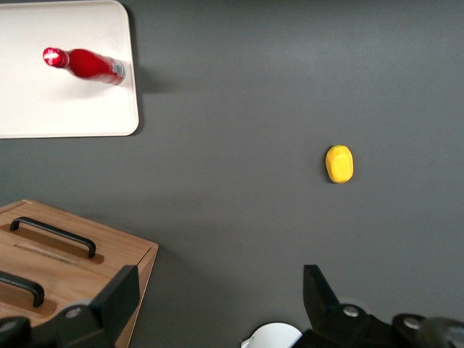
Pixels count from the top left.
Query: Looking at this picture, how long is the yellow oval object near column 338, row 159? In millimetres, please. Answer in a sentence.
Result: From one end to the other, the yellow oval object near column 338, row 159 is roughly 78mm.
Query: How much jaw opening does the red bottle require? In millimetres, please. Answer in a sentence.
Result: The true width of the red bottle is 47mm.
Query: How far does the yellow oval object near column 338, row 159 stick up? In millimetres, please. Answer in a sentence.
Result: In this pose, the height of the yellow oval object near column 338, row 159 is 41mm.
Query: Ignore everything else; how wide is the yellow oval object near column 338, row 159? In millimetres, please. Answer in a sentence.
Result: The real-world width of the yellow oval object near column 338, row 159 is close to 53mm.
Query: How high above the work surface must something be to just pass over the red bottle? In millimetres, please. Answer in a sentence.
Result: The top of the red bottle is 186mm above the work surface.
